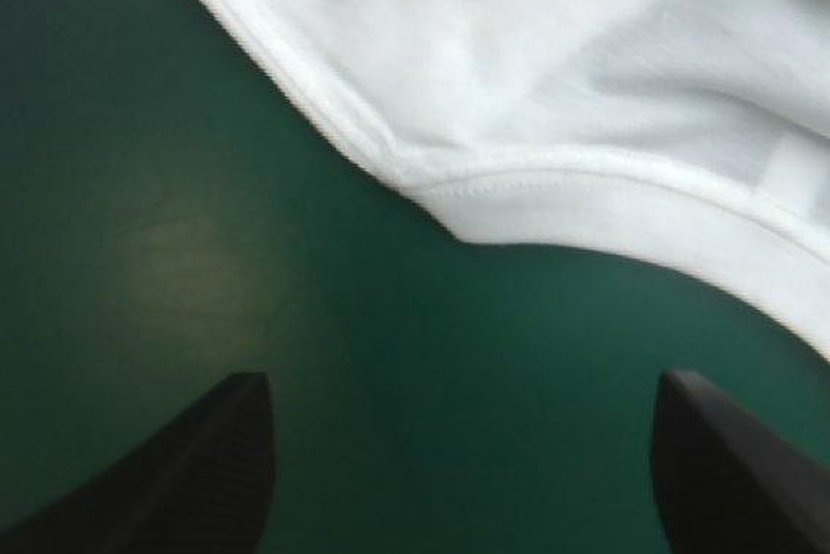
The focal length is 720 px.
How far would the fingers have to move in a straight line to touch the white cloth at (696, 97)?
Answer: About 0.098 m
